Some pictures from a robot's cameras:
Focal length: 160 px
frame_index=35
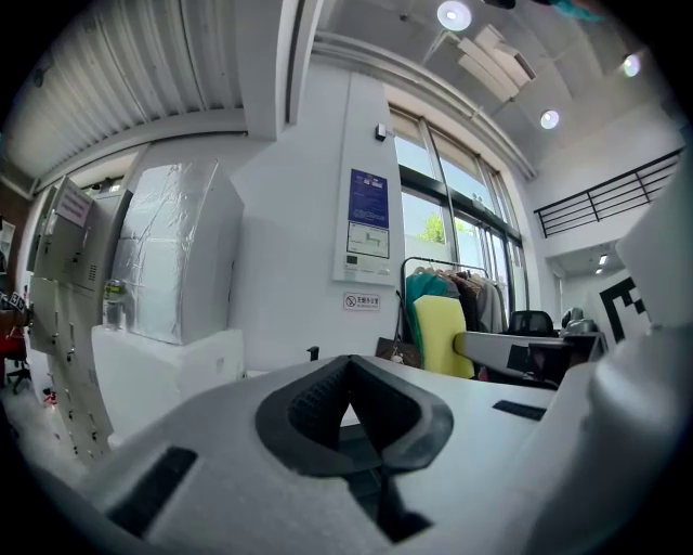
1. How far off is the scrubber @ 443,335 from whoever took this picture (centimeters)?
about 14.9 centimeters
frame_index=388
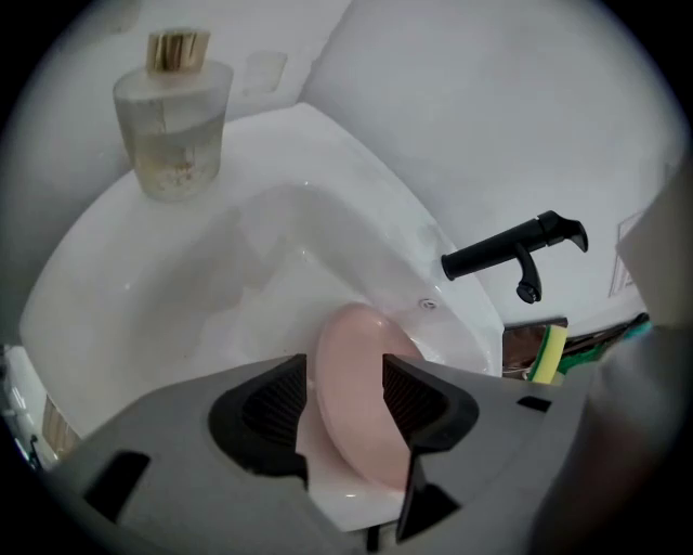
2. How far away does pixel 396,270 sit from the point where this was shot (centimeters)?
about 22.1 centimeters
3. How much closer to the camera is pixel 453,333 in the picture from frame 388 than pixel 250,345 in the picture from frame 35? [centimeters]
50.6 centimeters
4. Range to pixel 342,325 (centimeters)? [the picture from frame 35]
about 96.2 centimeters
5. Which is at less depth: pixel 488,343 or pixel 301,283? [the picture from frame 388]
pixel 301,283
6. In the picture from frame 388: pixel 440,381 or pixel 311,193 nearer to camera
pixel 440,381
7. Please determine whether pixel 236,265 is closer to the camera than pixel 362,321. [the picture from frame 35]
yes
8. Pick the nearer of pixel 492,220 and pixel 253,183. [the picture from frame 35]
pixel 253,183
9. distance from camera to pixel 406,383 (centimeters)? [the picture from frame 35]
about 6.8 centimeters
